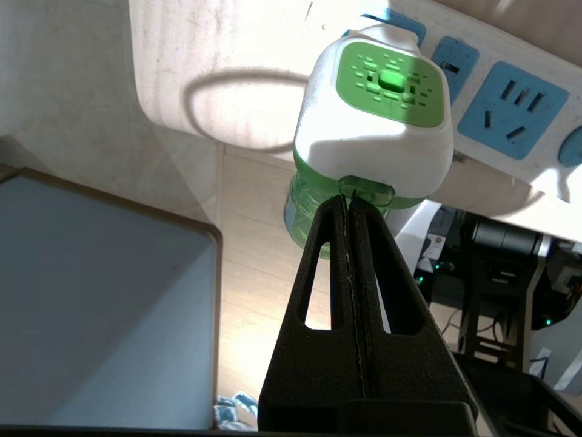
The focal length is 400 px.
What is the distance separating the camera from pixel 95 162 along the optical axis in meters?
1.395

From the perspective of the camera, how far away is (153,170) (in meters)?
1.321

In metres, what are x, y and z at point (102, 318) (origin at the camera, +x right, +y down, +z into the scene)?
(-0.468, 0.250, 1.017)

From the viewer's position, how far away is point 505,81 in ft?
0.599

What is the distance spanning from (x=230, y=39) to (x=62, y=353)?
937 millimetres

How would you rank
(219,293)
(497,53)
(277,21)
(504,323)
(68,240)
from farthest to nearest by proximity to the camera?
1. (219,293)
2. (68,240)
3. (504,323)
4. (277,21)
5. (497,53)

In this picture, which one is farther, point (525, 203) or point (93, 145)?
point (93, 145)

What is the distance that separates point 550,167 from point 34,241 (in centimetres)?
134.3

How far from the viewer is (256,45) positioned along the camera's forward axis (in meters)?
0.229

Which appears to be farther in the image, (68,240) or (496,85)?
(68,240)

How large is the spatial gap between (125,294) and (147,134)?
0.490m

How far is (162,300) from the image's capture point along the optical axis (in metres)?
1.102

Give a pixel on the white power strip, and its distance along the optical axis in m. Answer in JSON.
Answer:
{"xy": [530, 109], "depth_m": 0.188}

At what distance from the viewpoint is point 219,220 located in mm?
1331

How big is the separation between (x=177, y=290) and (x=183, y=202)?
31.7 cm

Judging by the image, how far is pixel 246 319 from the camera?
5.059 ft

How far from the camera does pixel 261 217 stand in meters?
1.267

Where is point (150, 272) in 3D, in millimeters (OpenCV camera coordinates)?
(-401, 154, 1169)
